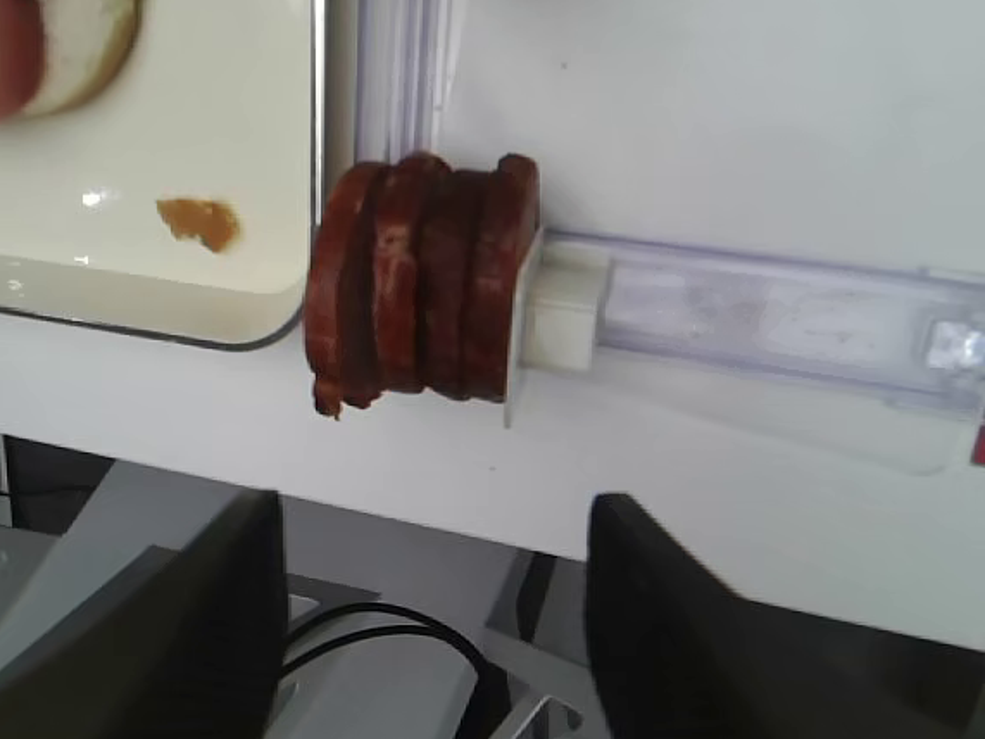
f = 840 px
<question>The tray seen at (28, 218), left of the hand or right of it?</question>
<answer>left</answer>
<question>Robot, how far forward along the approach axis is the tray seen at (28, 218) from your fingertips (cm)? Number only.</question>
<answer>17</answer>
